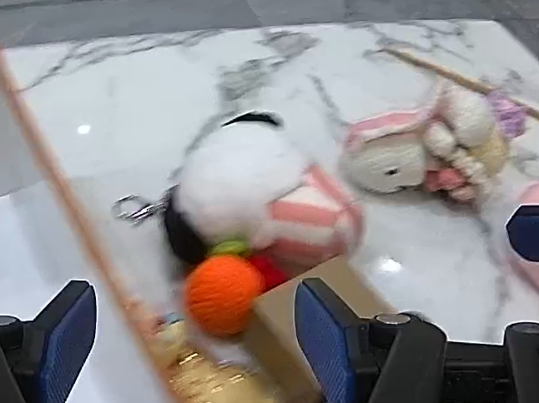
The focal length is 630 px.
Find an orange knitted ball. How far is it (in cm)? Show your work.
Position in the image: (221, 286)
Edge pixels: (204, 329), (237, 256)
Size in pixels = sqrt((237 - 204)^2 + (329 - 256)^2) = 80 px
Actual size ≈ 4.2 cm
Depth = focal length * actual size / size in pixels = 630 * 4.2 / 80 = 33.1 cm
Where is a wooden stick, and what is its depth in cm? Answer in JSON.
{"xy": [415, 61], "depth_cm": 55.2}
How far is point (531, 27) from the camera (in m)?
1.504
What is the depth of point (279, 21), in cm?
141.0
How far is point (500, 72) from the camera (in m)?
0.554
